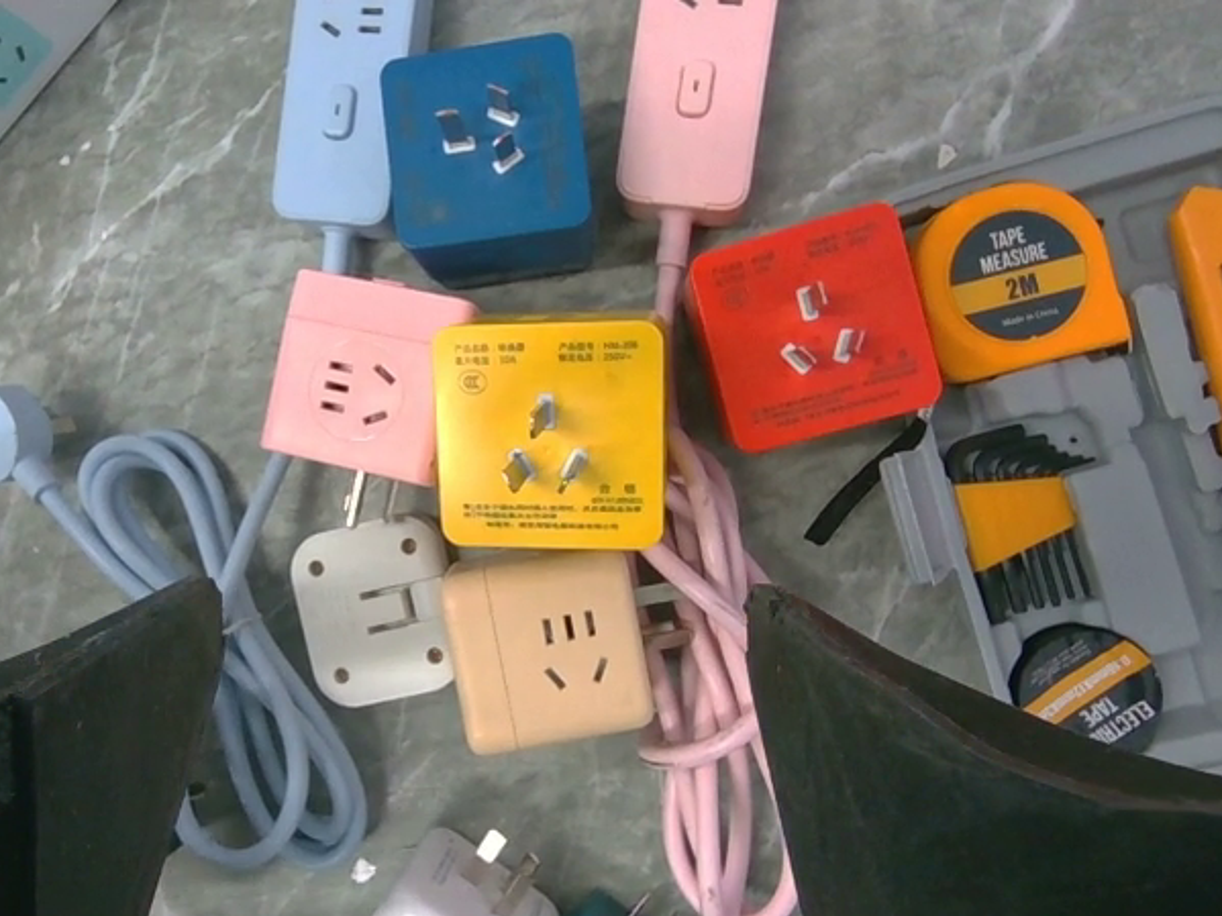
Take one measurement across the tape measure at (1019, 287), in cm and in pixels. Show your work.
Real size: about 5.7 cm
Endpoints: (996, 186), (1038, 364)
Apparent size = sqrt((1038 - 996)^2 + (364 - 186)^2) = 183 px
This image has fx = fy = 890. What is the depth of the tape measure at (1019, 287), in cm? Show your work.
Distance from the camera = focal length * real size / apparent size = 890 * 5.7 / 183 = 27.7 cm
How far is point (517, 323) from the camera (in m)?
0.233
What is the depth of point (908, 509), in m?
0.268
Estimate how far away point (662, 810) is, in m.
0.318
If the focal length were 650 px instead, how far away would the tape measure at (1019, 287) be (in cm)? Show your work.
Distance from the camera = focal length * real size / apparent size = 650 * 5.7 / 183 = 20.2 cm
